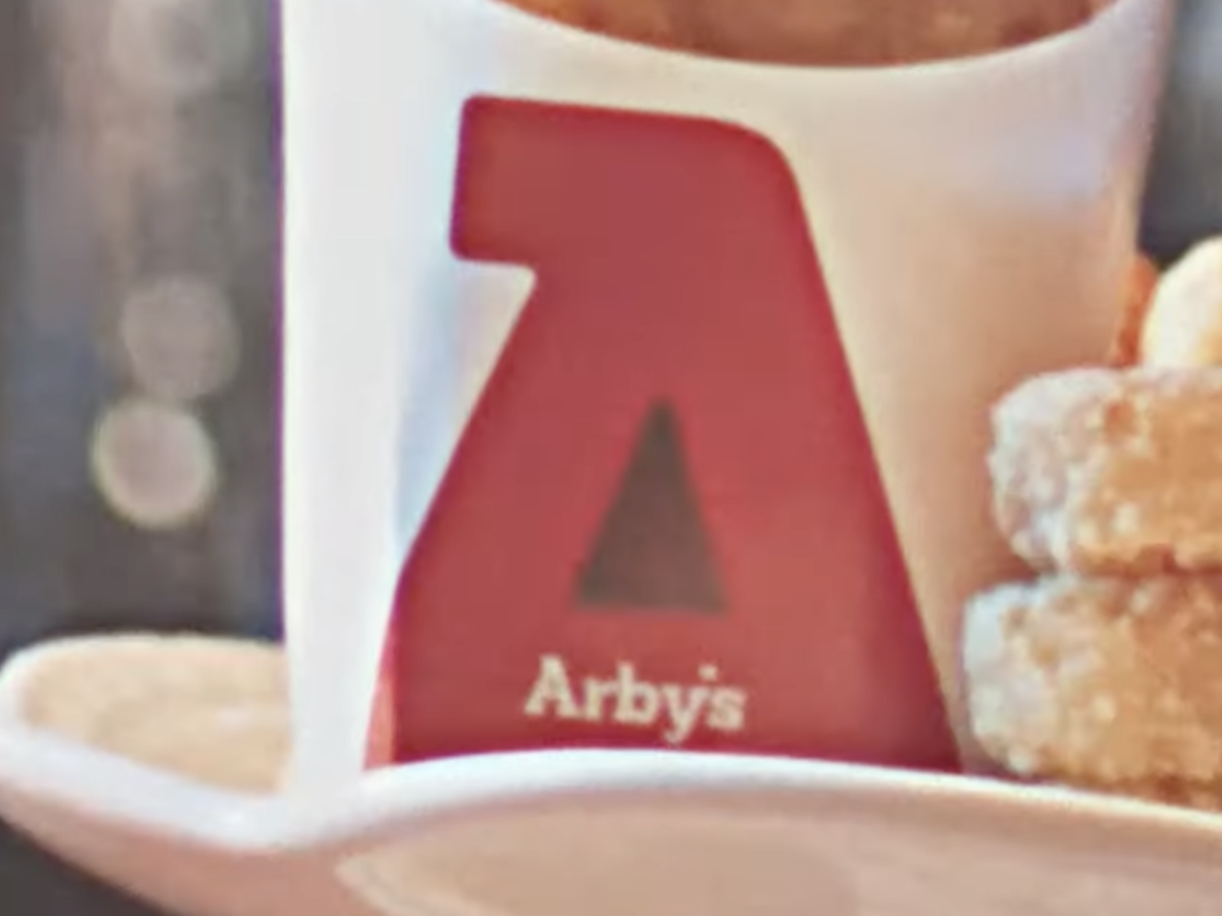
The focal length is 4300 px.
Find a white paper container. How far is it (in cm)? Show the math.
Location: (870, 157)
Endpoints: (289, 238), (1137, 181)
Size in the image = √((1137 − 289)² + (238 − 181)²) = 850 px
Physical size ≈ 8.5 cm
Depth = focal length × physical size ÷ size in the image = 4300 × 8.5 ÷ 850 = 43.0 cm
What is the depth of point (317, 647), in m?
0.443
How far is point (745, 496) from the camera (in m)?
0.419
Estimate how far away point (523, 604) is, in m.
0.422
